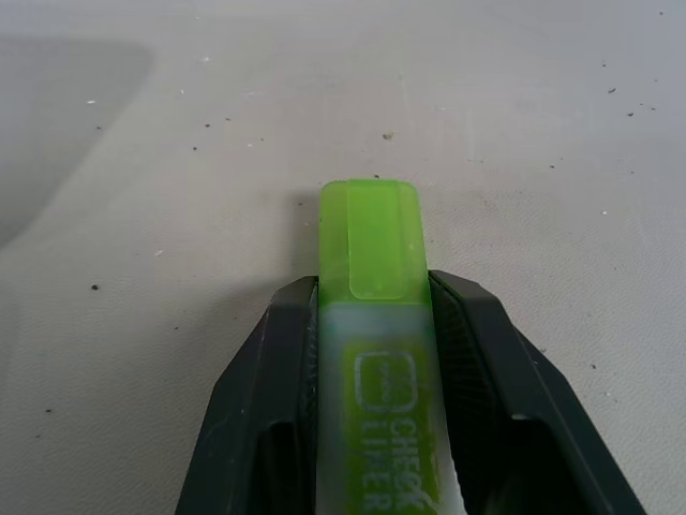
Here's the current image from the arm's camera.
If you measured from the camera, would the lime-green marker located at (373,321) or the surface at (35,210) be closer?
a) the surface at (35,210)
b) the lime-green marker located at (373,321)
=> b
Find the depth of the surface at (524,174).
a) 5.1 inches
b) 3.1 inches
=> a
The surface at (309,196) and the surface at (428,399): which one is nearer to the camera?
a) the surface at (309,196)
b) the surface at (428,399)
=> b
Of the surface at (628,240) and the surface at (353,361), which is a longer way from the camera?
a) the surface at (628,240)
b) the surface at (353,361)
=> a
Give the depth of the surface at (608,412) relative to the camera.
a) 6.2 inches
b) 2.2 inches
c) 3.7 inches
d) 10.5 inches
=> c
